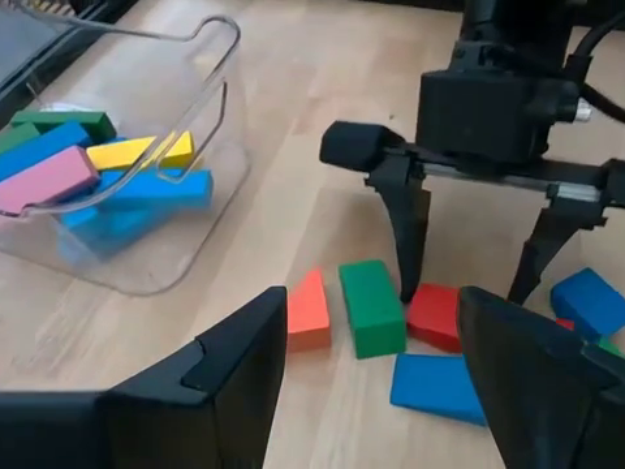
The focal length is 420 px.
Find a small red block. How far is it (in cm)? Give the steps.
Position in the image: (434, 317)
Opposite edges: (432, 284), (433, 345)
Size in the image = √((433 - 432)² + (345 - 284)²) = 61 px
True size ≈ 3.5 cm
Distance from the camera = focal length × true size / size in the image = 420 × 3.5 / 61 = 24.1 cm
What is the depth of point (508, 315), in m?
0.085
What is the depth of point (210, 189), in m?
0.295
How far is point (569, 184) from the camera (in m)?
0.208
